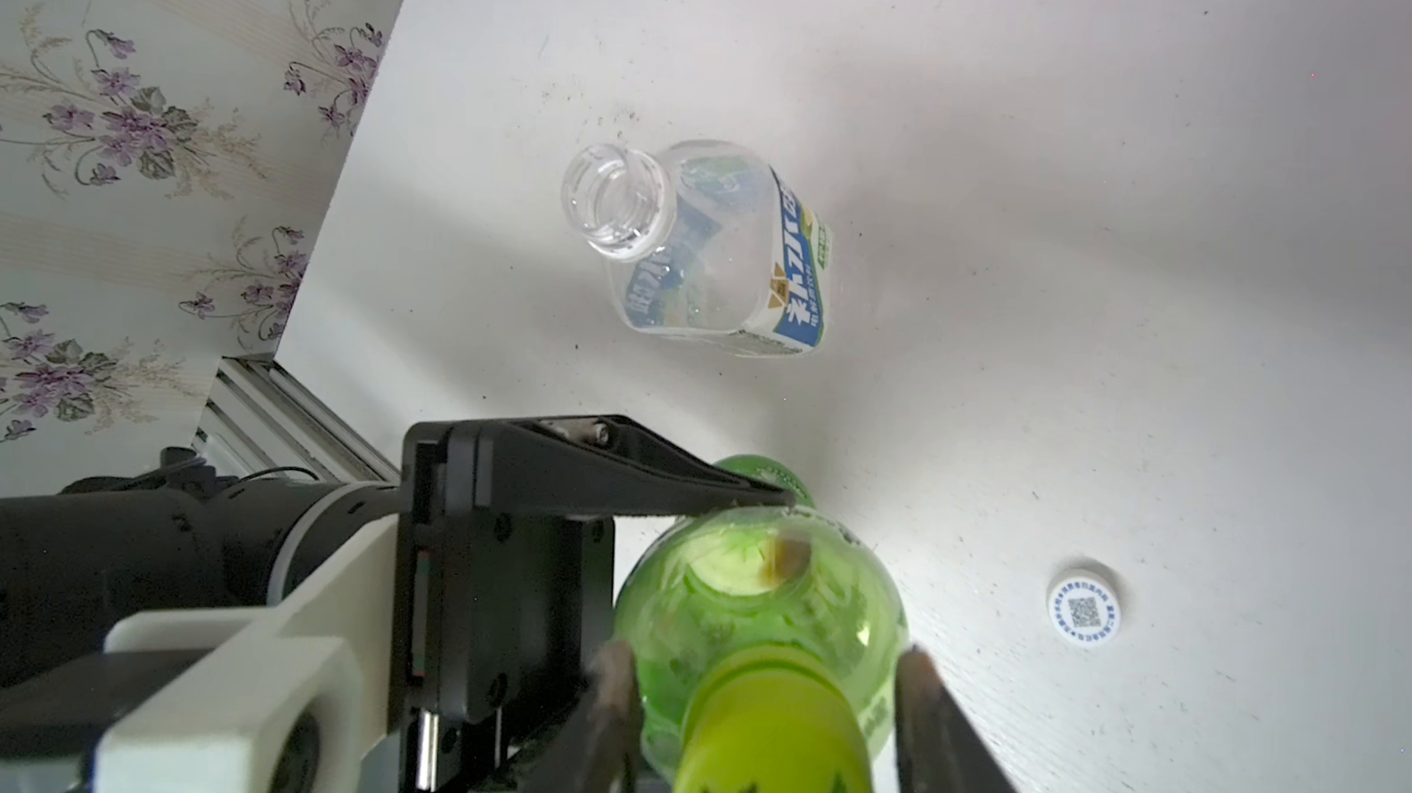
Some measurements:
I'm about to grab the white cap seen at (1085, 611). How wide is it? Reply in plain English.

I'd estimate 3.0 centimeters.

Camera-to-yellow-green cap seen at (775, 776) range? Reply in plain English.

7.2 centimeters or so.

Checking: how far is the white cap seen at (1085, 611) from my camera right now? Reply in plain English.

27.8 centimeters.

